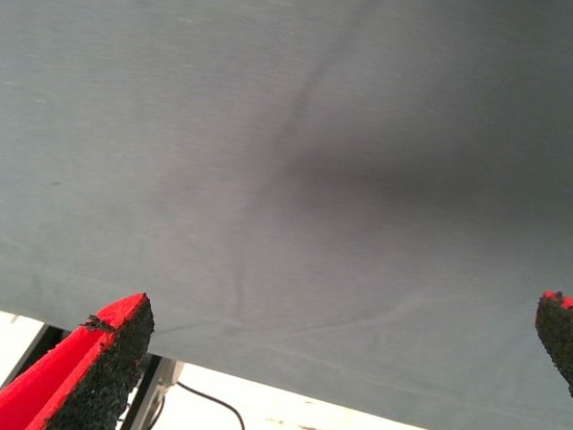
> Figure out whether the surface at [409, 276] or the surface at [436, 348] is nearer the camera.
The surface at [409, 276]
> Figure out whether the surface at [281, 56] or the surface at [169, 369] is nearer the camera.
The surface at [281, 56]
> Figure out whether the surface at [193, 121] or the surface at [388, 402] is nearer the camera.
The surface at [193, 121]
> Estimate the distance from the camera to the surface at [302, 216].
About 177 millimeters
